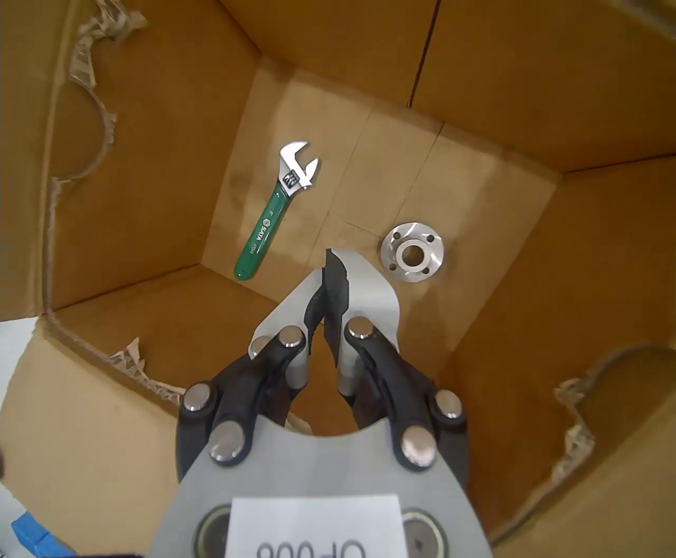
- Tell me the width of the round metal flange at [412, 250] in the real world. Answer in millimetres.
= 56
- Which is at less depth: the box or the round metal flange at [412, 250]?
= box
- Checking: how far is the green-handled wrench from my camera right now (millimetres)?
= 235
